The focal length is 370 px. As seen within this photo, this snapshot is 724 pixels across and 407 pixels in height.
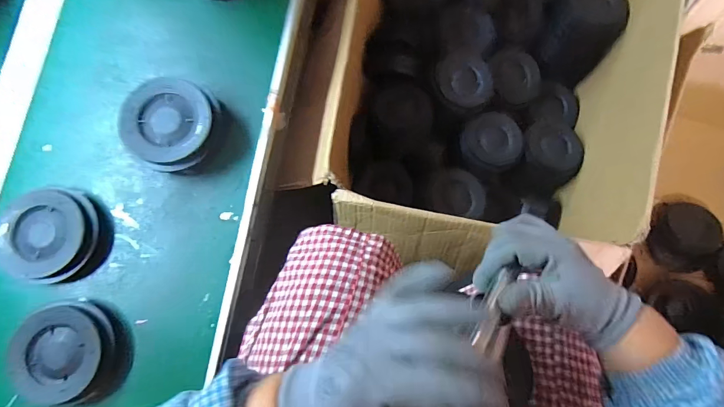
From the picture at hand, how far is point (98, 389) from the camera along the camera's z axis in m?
0.446

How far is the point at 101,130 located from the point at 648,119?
31.04 inches

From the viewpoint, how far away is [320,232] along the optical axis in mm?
423

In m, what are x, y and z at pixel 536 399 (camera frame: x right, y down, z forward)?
(0.169, 0.190, 0.340)

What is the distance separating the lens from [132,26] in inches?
22.13

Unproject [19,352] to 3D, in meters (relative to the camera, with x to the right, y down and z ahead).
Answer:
(-0.413, 0.181, 0.464)

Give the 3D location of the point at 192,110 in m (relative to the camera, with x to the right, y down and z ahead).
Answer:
(-0.211, -0.116, 0.474)

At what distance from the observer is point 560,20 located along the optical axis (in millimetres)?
722

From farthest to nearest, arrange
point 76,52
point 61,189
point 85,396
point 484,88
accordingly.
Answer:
1. point 484,88
2. point 76,52
3. point 61,189
4. point 85,396

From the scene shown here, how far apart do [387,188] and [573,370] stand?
457 mm

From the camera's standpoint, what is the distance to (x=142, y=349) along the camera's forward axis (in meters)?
0.473

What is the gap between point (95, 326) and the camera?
0.450 metres

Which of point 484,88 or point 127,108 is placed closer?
point 127,108

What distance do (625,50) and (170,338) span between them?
0.887m

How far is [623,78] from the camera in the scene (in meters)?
0.646

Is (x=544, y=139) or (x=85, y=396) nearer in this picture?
(x=85, y=396)

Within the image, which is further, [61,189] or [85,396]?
[61,189]

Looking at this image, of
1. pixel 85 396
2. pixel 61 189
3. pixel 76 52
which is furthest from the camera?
pixel 76 52

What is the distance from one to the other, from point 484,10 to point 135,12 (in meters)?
0.608

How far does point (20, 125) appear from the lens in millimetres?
534

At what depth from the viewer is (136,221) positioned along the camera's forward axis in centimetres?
49.8

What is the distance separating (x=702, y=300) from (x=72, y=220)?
1152 millimetres

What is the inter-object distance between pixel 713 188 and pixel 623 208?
64.5 centimetres
